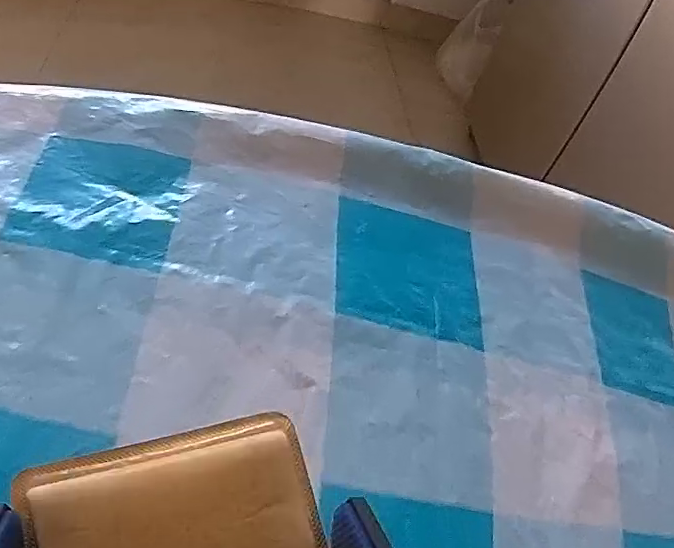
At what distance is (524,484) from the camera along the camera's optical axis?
178mm

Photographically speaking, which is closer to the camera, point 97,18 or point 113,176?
point 113,176

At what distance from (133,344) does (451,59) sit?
1.334m

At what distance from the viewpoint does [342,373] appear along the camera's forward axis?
182 millimetres

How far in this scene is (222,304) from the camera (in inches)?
7.24

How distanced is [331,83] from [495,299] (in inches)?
46.71

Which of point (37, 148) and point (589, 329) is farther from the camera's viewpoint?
point (589, 329)

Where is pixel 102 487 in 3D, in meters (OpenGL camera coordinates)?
(-0.044, -0.041, -0.105)

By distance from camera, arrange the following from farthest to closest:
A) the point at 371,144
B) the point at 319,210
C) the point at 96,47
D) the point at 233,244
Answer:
the point at 96,47 > the point at 371,144 > the point at 319,210 > the point at 233,244

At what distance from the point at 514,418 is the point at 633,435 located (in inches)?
2.28

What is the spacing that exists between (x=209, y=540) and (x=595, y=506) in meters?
0.139

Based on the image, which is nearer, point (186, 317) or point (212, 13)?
point (186, 317)

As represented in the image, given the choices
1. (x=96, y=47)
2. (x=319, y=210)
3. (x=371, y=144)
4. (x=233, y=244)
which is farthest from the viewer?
(x=96, y=47)

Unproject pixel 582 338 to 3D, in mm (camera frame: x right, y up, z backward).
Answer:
(98, -22, -227)

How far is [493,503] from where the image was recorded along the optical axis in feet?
0.561

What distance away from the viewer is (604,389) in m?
0.215

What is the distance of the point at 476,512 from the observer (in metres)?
0.167

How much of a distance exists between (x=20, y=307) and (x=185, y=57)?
47.97 inches

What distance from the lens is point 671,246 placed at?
0.905ft

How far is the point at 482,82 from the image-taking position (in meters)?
1.281

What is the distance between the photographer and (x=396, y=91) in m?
1.380

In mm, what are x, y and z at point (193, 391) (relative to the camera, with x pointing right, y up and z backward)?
(-39, -32, -163)

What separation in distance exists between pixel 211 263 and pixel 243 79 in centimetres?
114.8
